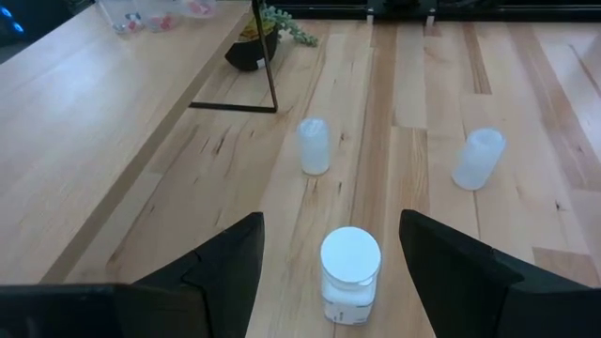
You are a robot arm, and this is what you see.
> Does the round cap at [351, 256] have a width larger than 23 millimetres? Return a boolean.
True
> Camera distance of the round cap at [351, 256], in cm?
Roughly 19.7 centimetres.
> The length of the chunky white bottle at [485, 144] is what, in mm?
Roughly 67 millimetres.
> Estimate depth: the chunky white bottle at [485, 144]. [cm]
Roughly 28.2 centimetres.
